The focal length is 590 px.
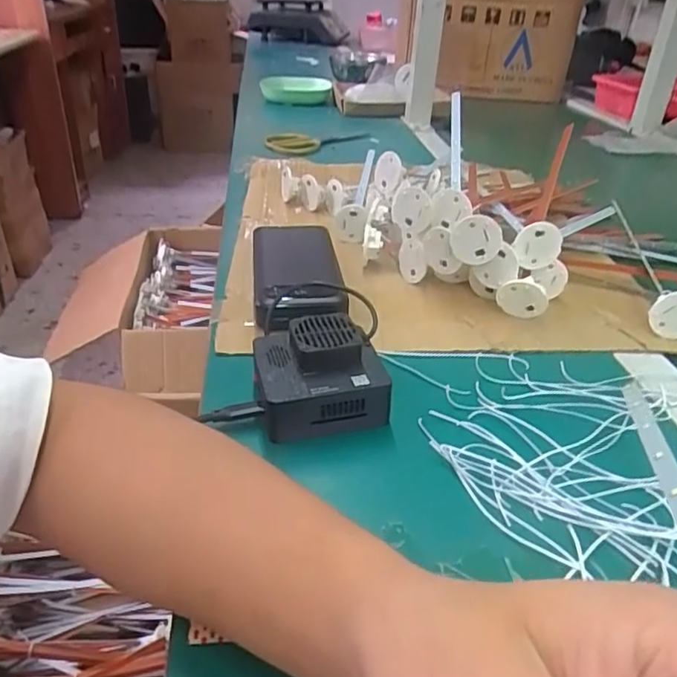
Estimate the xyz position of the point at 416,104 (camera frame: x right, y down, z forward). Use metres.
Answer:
(0.151, -0.453, 1.143)

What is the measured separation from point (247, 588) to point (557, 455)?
0.21 metres

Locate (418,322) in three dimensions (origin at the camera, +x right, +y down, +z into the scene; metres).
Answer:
(0.065, -0.013, 0.476)

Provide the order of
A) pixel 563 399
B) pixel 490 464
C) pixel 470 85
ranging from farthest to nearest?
pixel 470 85, pixel 563 399, pixel 490 464

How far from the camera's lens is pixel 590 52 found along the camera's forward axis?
1647 millimetres

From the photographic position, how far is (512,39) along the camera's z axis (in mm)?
1465

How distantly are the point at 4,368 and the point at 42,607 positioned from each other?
2.882 ft

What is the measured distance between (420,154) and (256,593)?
826mm

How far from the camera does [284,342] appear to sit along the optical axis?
378mm

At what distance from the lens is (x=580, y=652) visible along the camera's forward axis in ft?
0.41

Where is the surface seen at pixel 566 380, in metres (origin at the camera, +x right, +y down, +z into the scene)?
(0.157, 0.029, 0.406)

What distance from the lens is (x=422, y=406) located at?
37.5cm

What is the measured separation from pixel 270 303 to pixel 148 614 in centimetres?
70.1

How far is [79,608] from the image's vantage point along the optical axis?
959 mm

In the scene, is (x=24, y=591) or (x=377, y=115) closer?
(x=24, y=591)

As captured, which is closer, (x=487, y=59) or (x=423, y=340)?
(x=423, y=340)

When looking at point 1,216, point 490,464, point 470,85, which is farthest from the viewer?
point 1,216

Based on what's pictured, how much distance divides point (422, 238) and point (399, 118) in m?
0.75

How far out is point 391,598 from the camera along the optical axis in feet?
0.53

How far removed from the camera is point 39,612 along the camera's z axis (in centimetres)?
95.9

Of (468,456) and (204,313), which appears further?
(204,313)

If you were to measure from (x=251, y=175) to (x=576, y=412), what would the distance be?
0.52m

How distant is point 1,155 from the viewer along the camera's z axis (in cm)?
224.6
